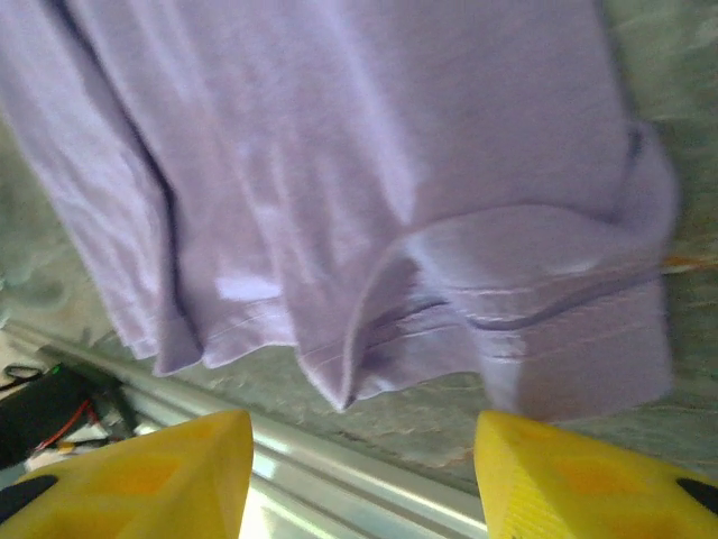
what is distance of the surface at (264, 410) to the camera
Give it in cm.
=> 21.7 centimetres
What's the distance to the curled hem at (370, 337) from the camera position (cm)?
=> 13.4 centimetres
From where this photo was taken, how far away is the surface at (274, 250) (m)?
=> 0.154 metres
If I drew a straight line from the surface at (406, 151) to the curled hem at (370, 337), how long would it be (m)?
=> 0.058 metres
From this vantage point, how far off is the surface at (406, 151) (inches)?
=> 4.1 inches
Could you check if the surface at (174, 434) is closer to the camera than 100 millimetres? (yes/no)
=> yes
